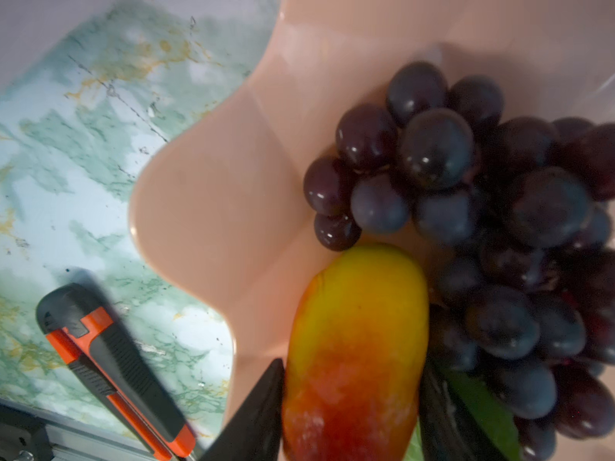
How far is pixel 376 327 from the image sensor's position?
0.075m

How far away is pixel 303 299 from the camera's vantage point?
3.44 inches

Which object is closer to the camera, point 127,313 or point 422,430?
point 422,430

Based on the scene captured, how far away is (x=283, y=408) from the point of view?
0.080 meters

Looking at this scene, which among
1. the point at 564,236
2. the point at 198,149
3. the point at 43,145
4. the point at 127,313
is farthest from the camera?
the point at 127,313

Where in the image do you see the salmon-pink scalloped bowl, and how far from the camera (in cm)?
(217, 199), 8.1 cm

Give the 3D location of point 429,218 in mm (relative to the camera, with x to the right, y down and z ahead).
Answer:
(33, -3, 65)

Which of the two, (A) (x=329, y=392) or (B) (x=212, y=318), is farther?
(B) (x=212, y=318)

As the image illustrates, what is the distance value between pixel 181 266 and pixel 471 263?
90 millimetres

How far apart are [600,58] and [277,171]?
109 millimetres

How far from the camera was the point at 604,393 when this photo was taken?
6.8cm

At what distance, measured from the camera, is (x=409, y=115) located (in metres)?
0.068

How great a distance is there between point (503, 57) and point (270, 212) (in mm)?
88

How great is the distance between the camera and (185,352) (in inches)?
7.64

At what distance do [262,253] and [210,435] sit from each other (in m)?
0.199

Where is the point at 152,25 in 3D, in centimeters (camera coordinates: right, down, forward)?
(-6.8, -8.6, 12.5)

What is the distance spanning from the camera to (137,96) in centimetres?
13.9

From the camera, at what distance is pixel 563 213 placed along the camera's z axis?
0.168 ft
